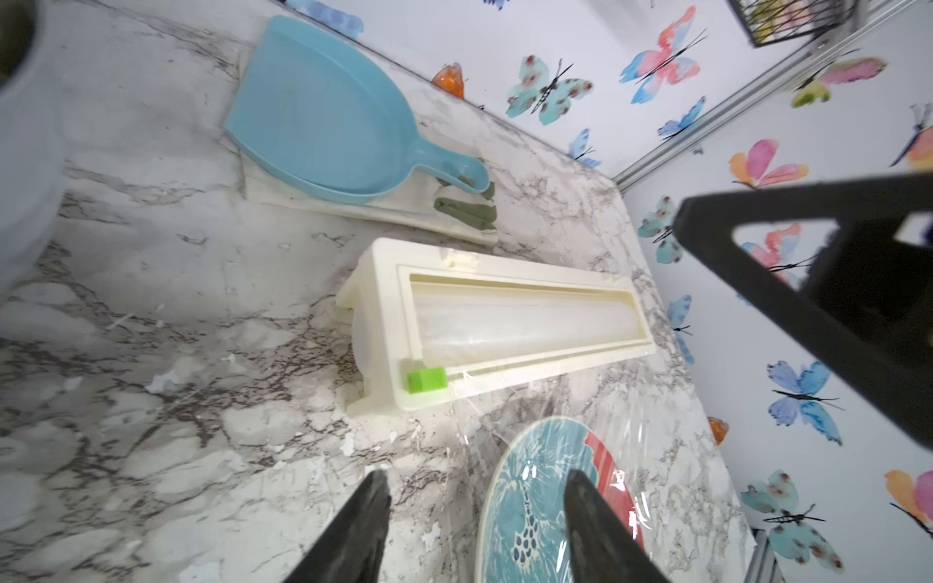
Question: To withdraw sideways from the light blue handled dish @ (x=322, y=118), should the gripper move to the left or to the right?
Answer: Right

Question: Using the wrist camera's axes, express the position of the plastic wrap @ (x=555, y=426) relative to the light blue handled dish @ (x=322, y=118) as left/right, up/down and forward/back distances. In centimetres, please.
Answer: 20 cm to the right, 25 cm down and 3 cm forward

